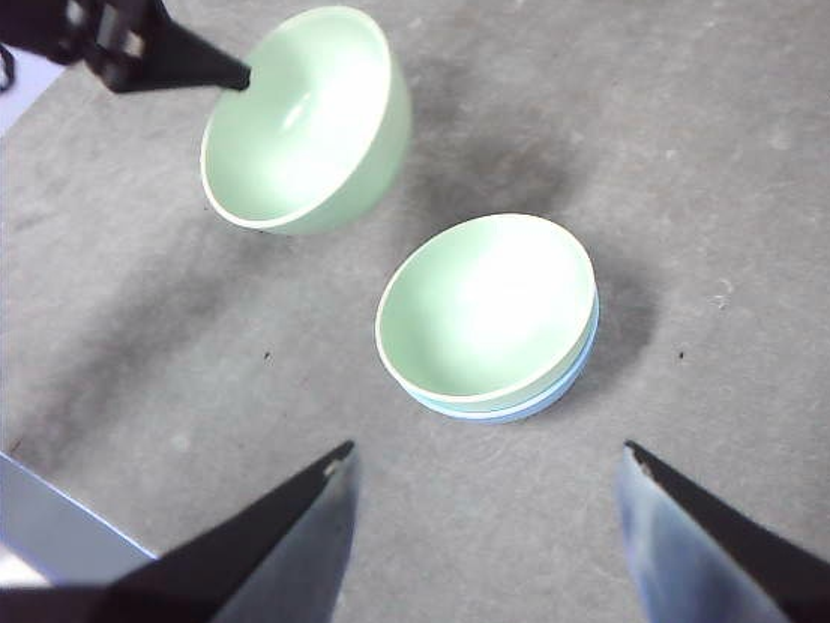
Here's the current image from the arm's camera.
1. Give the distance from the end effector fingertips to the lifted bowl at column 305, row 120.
approximately 40.1 centimeters
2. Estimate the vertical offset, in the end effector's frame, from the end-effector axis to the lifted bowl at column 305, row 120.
3.6 centimeters up
